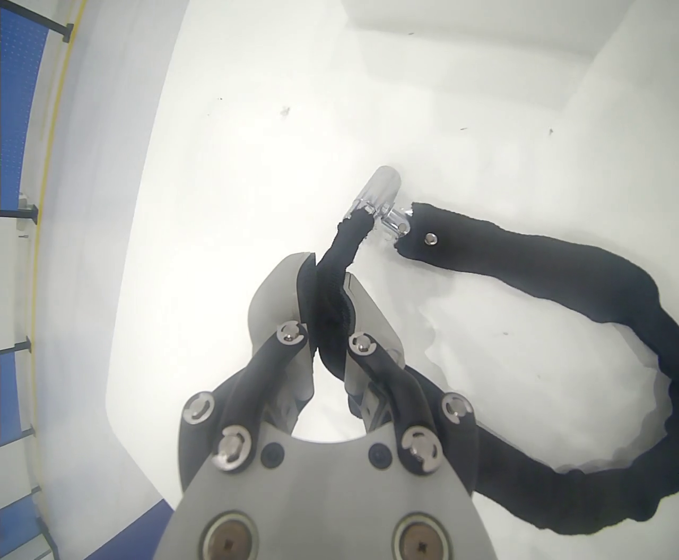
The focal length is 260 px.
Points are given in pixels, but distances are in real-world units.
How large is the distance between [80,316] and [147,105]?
1612 mm

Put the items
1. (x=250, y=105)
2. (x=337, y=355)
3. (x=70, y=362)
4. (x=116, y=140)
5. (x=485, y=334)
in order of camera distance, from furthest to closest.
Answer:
1. (x=70, y=362)
2. (x=116, y=140)
3. (x=250, y=105)
4. (x=485, y=334)
5. (x=337, y=355)

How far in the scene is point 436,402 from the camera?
7.6cm

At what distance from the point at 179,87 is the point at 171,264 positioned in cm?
19.0

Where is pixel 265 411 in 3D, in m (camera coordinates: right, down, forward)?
(-0.018, 0.037, 0.070)

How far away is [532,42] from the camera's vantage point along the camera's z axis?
0.13 meters

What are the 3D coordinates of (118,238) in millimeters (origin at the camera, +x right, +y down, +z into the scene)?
(-1297, -254, 1496)

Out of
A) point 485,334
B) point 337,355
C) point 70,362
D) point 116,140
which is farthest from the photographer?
point 70,362

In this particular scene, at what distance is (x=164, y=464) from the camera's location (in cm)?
33.1

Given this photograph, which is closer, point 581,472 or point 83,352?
point 581,472

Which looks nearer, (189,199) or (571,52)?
(571,52)

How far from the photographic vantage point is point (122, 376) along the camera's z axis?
0.35 meters

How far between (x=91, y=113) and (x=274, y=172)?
2.25 meters

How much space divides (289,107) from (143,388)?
0.38m

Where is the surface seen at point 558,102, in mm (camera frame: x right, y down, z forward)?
(128, -100, 130)

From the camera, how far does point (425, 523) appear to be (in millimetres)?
48

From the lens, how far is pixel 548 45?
0.407ft

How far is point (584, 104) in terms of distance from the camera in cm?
12.4

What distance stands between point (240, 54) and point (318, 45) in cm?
8.3

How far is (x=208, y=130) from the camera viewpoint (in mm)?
242

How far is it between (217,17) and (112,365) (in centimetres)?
45.5

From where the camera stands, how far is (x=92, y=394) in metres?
1.86
